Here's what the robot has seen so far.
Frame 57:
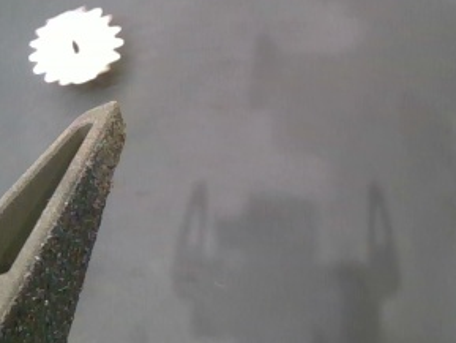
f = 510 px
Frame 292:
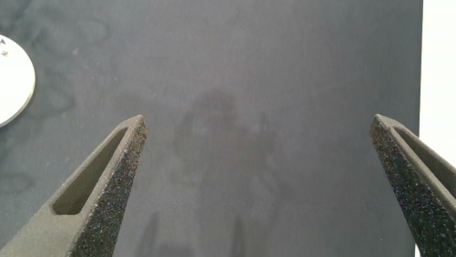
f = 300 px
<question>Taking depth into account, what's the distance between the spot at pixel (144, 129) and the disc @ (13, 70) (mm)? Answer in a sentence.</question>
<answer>The segment joining the spot at pixel (144, 129) and the disc @ (13, 70) has a length of 344 millimetres.</answer>
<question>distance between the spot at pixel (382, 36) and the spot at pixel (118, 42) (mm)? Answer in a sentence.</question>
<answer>The spot at pixel (382, 36) and the spot at pixel (118, 42) are 436 millimetres apart.</answer>
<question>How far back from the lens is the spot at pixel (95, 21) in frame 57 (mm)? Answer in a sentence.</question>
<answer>From the lens, the spot at pixel (95, 21) in frame 57 is about 312 millimetres away.</answer>
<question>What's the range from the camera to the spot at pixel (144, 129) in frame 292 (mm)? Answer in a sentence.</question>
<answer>The camera is separated from the spot at pixel (144, 129) in frame 292 by 123 millimetres.</answer>
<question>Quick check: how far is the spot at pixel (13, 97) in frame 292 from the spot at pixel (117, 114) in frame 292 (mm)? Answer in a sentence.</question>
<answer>Going straight from the spot at pixel (13, 97) in frame 292 to the spot at pixel (117, 114) in frame 292 covers 121 millimetres.</answer>
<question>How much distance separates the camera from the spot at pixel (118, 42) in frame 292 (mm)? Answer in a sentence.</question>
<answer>The distance from the camera to the spot at pixel (118, 42) in frame 292 comes out to 415 millimetres.</answer>
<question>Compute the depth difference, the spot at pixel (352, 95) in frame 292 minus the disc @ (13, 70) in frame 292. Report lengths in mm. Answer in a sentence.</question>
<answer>The distance from the camera to the spot at pixel (352, 95) in frame 292 exceeds that to the disc @ (13, 70) in frame 292 by 96 millimetres.</answer>
